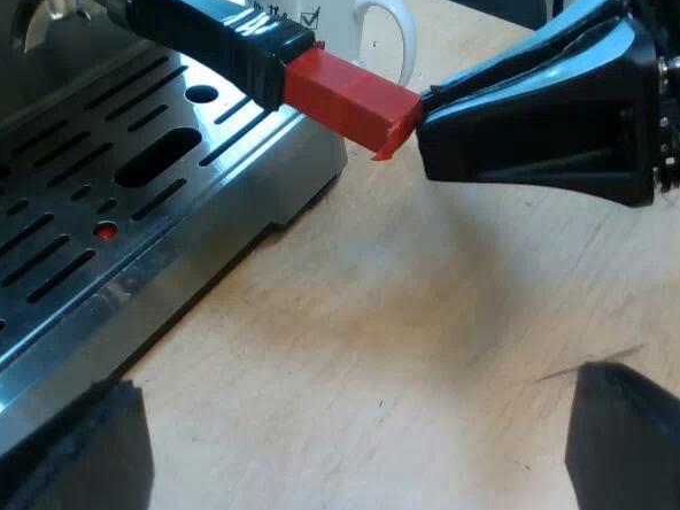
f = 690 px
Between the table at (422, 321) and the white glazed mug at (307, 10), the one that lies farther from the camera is the white glazed mug.
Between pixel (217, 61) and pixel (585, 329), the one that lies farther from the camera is pixel (585, 329).
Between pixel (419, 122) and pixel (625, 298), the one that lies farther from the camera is pixel (625, 298).
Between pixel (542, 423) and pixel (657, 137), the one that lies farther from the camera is pixel (542, 423).
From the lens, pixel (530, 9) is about 100.8 cm away.
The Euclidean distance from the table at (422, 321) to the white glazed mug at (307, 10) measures 20.6 cm.
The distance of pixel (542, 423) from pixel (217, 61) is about 22.4 cm.
